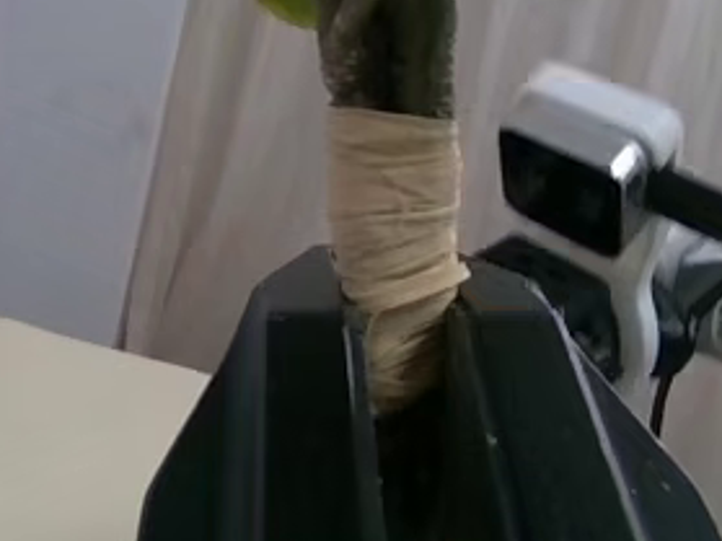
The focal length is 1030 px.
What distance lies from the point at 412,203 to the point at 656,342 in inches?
9.81

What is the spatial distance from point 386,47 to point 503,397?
28 mm

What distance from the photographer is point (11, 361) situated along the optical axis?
2.295 feet

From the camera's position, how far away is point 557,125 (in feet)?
0.907

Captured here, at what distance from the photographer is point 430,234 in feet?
0.273

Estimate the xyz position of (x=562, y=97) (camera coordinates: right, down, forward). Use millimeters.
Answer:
(55, -48, 282)

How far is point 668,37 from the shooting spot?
130.7 cm

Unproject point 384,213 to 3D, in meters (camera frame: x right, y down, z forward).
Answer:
(0.002, -0.005, 0.082)

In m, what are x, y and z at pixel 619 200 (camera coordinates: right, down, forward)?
(0.068, -0.019, 0.276)

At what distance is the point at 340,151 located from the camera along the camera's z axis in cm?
8.0

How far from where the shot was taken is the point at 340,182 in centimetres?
8.2

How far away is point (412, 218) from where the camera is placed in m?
0.082

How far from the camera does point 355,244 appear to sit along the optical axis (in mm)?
83

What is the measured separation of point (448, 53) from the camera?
0.265 ft
